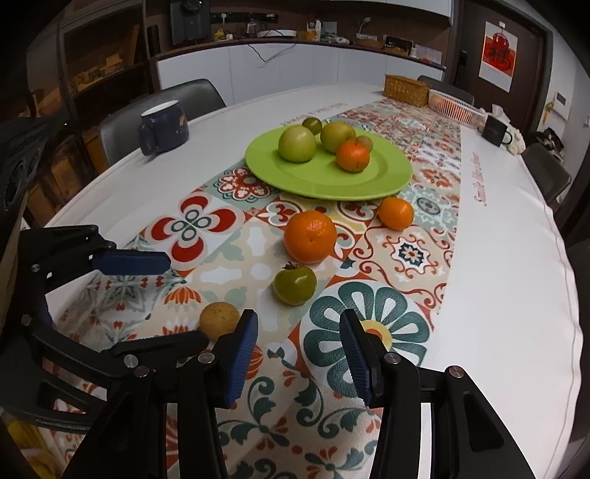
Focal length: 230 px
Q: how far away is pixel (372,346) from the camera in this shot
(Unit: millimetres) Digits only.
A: 88
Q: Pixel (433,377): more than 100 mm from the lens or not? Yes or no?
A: No
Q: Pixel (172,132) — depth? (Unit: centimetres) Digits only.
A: 32
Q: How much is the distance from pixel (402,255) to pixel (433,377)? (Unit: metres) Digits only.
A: 0.14
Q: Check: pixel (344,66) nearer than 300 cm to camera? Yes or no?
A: Yes
